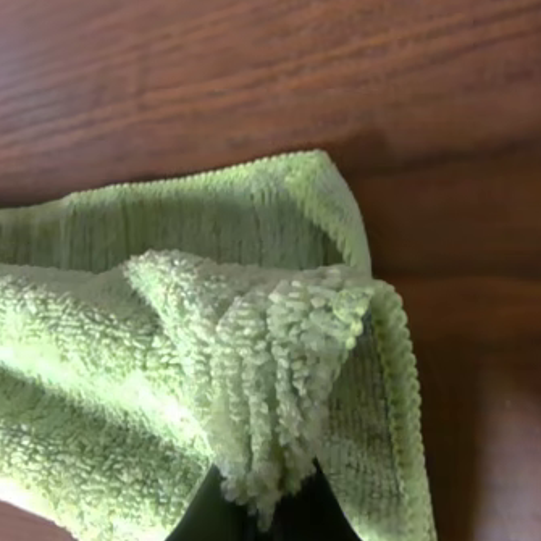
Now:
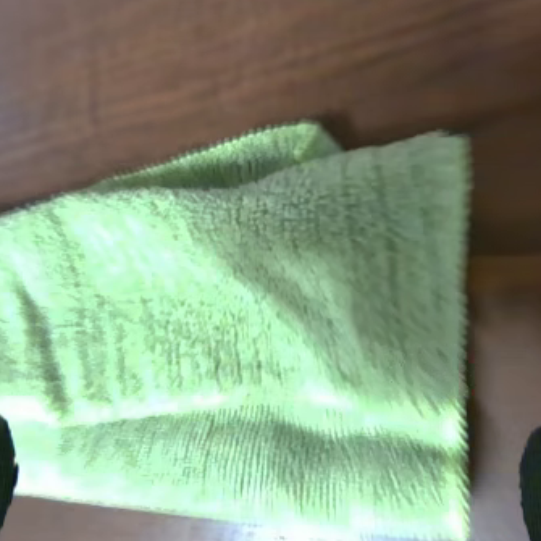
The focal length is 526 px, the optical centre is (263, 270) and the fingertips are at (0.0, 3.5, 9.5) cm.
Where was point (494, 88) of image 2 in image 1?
out of view
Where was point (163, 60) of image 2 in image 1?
[218, 45]
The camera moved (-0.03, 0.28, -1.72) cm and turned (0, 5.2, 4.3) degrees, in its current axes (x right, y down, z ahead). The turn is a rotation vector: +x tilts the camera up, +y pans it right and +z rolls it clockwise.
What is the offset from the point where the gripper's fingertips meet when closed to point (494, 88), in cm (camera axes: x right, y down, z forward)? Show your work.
Match in image 1: out of view, so can't triangulate
Depth ~ 14.3 cm
Right of the camera = (x - centre x) * depth / focal length = (494 - 263) * 14.3 / 526 = 6.3 cm
Down from the camera = (y - centre y) * depth / focal length = (88 - 270) * 14.3 / 526 = -4.9 cm
Offset = (right, down, depth) - fingertips = (6.3, -4.9, 14.3) - (0.0, 3.5, 9.5) = (6.3, -8.4, 4.8) cm
Between the fingers? no
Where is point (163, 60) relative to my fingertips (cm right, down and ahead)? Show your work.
Match in image 1: (218, 45)
Lens distortion: small, but there's too little parallax to triangulate reliably
Depth ~ 19.0 cm
Right of the camera = (x - centre x) * depth / focal length = (163 - 263) * 19.0 / 526 = -3.6 cm
Down from the camera = (y - centre y) * depth / focal length = (60 - 270) * 19.0 / 526 = -7.6 cm
Offset = (right, down, depth) - fingertips = (-3.6, -7.6, 19.0) - (0.0, 3.5, 9.5) = (-3.6, -11.1, 9.5) cm
Between the fingers? no
